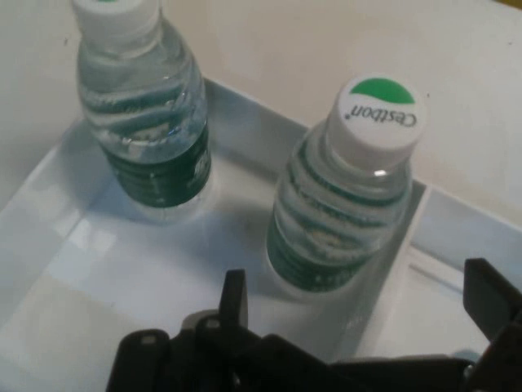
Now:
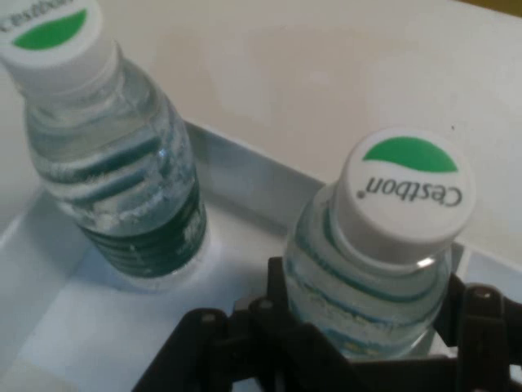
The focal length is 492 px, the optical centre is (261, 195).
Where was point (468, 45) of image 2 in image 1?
[445, 21]
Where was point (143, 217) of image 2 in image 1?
[164, 147]
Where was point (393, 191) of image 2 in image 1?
[369, 115]
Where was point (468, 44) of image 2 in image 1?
[446, 21]
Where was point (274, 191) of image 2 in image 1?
[270, 139]
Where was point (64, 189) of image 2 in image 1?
[105, 117]
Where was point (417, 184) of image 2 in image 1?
[386, 111]
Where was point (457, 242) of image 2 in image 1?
[420, 181]
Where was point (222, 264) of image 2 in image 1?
[221, 203]
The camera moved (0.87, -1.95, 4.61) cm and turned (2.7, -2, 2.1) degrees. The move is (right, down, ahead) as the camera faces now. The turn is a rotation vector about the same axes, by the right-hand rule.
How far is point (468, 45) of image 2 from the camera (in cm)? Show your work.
Same point in image 1: (445, 21)
Lens distortion: small
With the camera's turn undone = (445, 21) rotated by (-2.7, 2, -2.1) degrees = (456, 38)
Parallax in x = 456 − 468 = -12 px
Pixels from centre = 456 − 261 = 195 px
Depth = (focal length × move right − pixels from centre × move ahead) ÷ parallax = (492 × 0.87 − 195 × 4.61) ÷ (-12) = (428.04 − 898.95) ÷ (-12) = -470.91 ÷ (-12) = 39.2 cm
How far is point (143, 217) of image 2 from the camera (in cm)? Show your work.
Same point in image 1: (164, 147)
Lens distortion: small
With the camera's turn undone = (164, 147) rotated by (-2.7, 2, -2.1) degrees = (181, 174)
Parallax in y = 174 − 217 = -43 px
Pixels from centre = 174 − 195 = -21 px
Depth = (focal length × move down − pixels from centre × move ahead) ÷ parallax = (492 × (-1.95) − (-21) × 4.61) ÷ (-43) = (-959.4 − (-96.81)) ÷ (-43) = -862.59 ÷ (-43) = 20.1 cm
